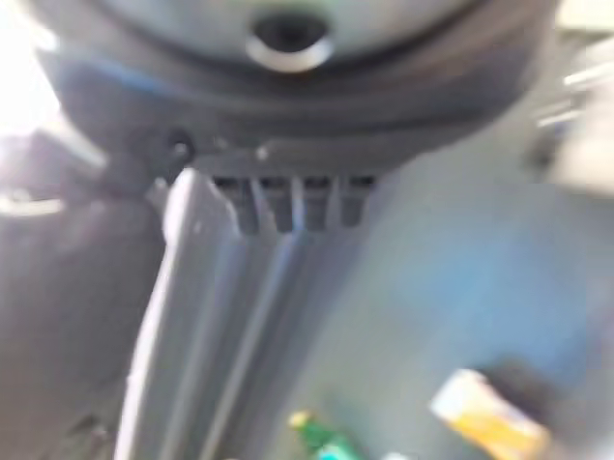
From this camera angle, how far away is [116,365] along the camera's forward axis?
0.263 ft

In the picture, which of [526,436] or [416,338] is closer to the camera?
[526,436]

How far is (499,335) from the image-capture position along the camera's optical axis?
34.8 centimetres

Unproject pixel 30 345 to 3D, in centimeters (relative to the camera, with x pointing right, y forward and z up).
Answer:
(-5.8, 6.0, -2.4)

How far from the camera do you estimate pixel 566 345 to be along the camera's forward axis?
0.996ft

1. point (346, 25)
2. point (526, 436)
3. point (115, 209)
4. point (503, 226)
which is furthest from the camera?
point (503, 226)

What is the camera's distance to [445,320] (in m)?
0.39

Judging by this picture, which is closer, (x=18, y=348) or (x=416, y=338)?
(x=18, y=348)

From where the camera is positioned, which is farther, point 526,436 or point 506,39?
point 526,436

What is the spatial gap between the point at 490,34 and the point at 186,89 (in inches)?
1.89

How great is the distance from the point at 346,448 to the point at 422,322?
0.842 ft

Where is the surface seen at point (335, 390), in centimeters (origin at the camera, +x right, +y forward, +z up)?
(5.0, 51.6, -29.0)

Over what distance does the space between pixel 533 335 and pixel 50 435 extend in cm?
41.6

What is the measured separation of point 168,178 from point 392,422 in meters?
0.50

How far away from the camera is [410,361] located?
1.385 ft

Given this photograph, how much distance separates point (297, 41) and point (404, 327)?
17.72 inches

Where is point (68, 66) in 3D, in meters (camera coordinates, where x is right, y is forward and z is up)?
(-0.037, 0.045, 0.025)

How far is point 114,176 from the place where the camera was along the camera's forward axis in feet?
0.21

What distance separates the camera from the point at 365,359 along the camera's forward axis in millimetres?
474

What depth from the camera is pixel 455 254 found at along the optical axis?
387mm

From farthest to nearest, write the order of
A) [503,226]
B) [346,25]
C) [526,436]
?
[503,226] → [526,436] → [346,25]

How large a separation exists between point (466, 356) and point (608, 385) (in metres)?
0.13

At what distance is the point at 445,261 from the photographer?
15.58 inches
